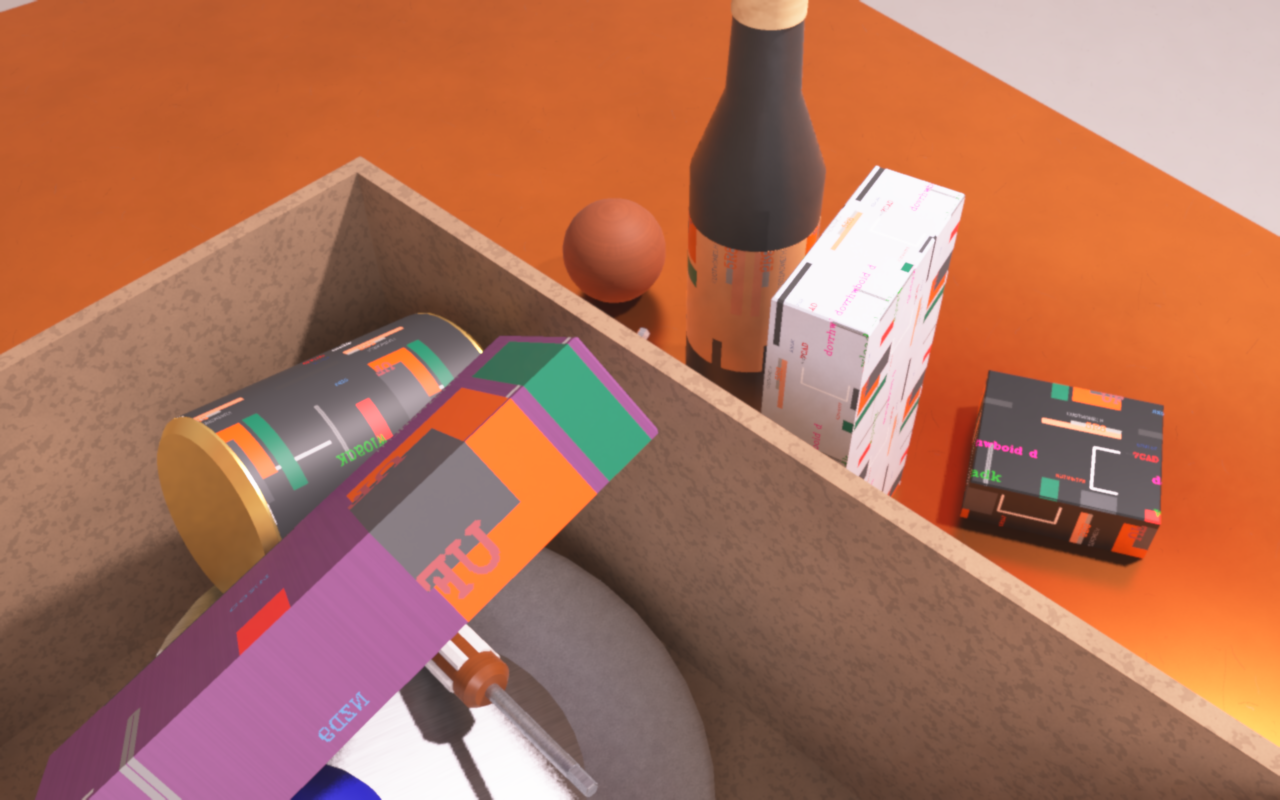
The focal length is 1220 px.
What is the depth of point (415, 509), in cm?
30.8
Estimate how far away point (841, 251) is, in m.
0.443
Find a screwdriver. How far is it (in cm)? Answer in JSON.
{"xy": [487, 686], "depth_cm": 43.4}
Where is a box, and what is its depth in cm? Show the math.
Position in the image: (1066, 464)
Endpoints: (972, 445), (1161, 483)
Apparent size = sqrt((1161 - 972)^2 + (483 - 445)^2) = 193 px
True size ≈ 8.5 cm
Distance = focal length * true size / apparent size = 1220 * 8.5 / 193 = 53.7 cm
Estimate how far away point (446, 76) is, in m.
0.845
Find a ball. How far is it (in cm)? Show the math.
Position in the image: (614, 250)
Endpoints: (591, 203), (637, 296)
Apparent size = sqrt((637 - 591)^2 + (296 - 203)^2) = 104 px
True size ≈ 5.5 cm
Distance = focal length * true size / apparent size = 1220 * 5.5 / 104 = 64.5 cm
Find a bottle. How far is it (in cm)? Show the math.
Position in the image: (751, 197)
Endpoints: (689, 203), (821, 207)
Apparent size = sqrt((821 - 689)^2 + (207 - 203)^2) = 132 px
True size ≈ 5.7 cm
Distance = focal length * true size / apparent size = 1220 * 5.7 / 132 = 52.7 cm
